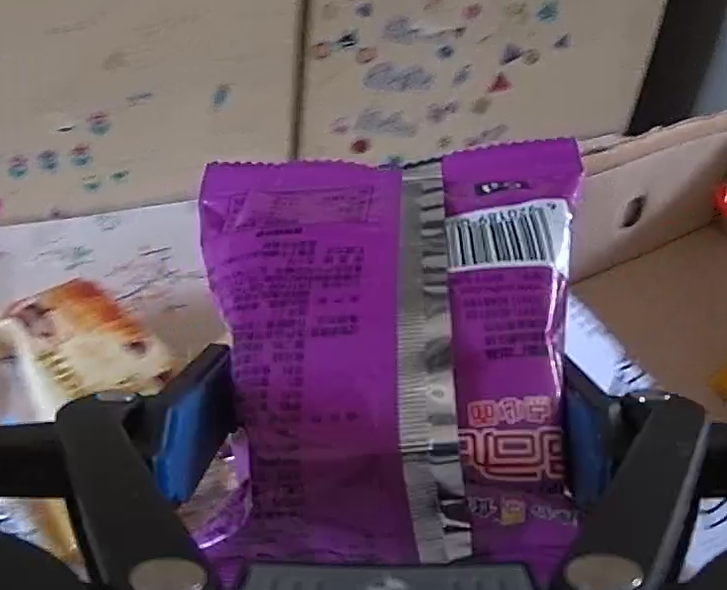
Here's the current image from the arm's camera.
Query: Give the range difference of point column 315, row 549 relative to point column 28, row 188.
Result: -10.6in
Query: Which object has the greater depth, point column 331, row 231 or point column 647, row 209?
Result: point column 647, row 209
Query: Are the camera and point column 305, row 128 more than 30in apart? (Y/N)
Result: N
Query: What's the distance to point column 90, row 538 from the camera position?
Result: 2.7in
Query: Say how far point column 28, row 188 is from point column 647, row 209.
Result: 13.6in
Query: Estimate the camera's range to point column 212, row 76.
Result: 15.1in
